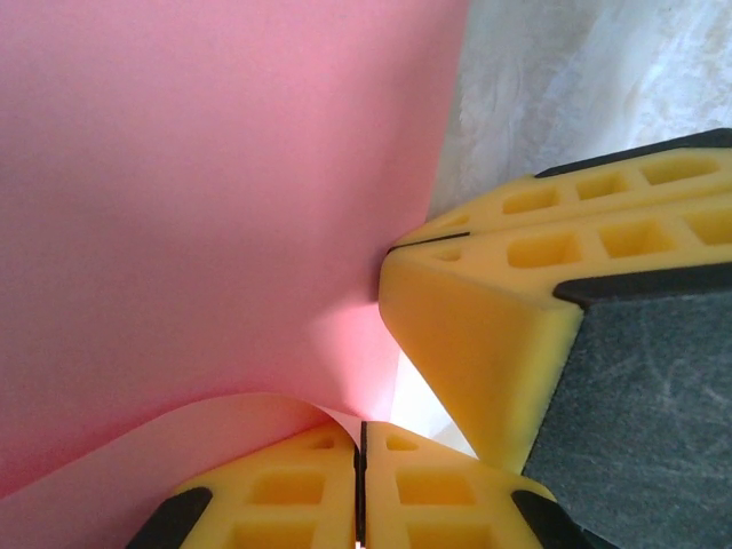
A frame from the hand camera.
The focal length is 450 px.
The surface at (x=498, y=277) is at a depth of 6cm.
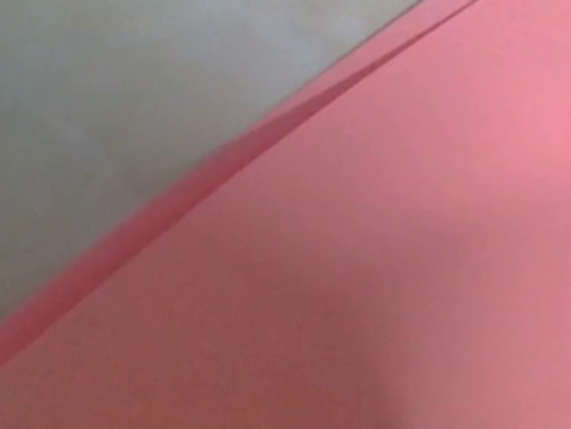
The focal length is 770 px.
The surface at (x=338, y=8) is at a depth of 7cm.
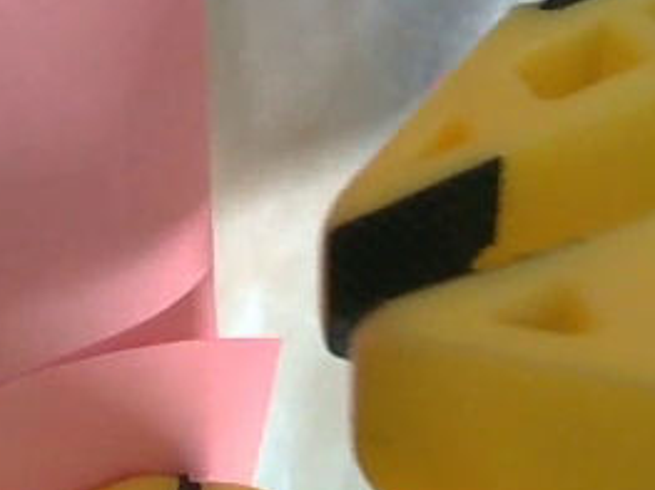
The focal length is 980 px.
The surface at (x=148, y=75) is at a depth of 9cm.
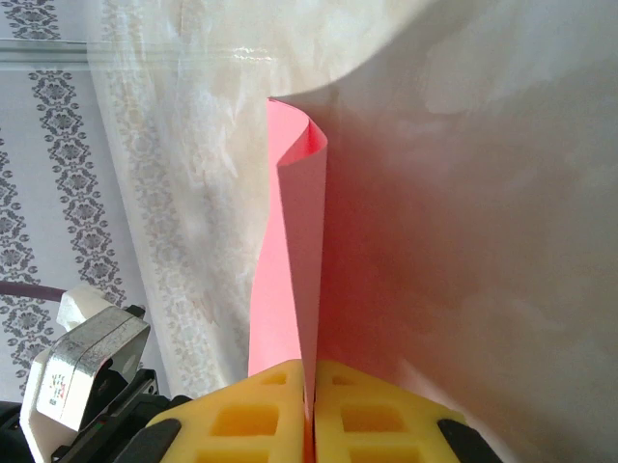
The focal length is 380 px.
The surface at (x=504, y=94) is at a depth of 6cm.
